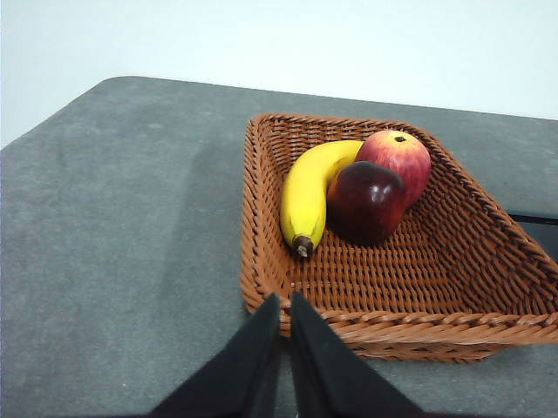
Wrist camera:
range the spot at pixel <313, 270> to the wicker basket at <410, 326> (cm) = 11.1
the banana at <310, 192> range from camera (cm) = 31.5
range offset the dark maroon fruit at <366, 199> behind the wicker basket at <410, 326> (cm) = 10.5
